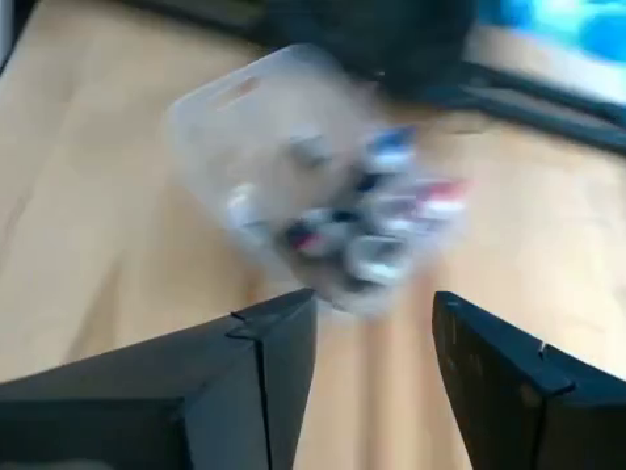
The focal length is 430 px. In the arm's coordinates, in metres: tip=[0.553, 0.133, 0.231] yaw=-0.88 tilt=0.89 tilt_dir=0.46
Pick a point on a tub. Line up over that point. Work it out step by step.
Tub: pixel (305, 168)
Spot straight below the gripper: (268, 407)
Gap right in the image ≈ 0.015 m
Gap up in the image ≈ 0.202 m
Image right, in the arm's axes = (cos(yaw), sin(yaw)) = (cos(-0.88), sin(-0.88)) = (0.637, -0.771)
Image up, in the arm's axes = (-sin(yaw), cos(yaw)) = (0.771, 0.637)
Move = gap right × image right + gap up × image up = 0.015 × (0.637, -0.771) + 0.202 × (0.771, 0.637) = (0.165, 0.117) m
Goal = tip + move = (0.553, 0.133) + (0.165, 0.117) = (0.718, 0.250) m
Distance to move = √(0.165² + 0.117²) = 0.202 m
Already lined up (within 0.02 m)? 0.202 ≥ 0.02, so no
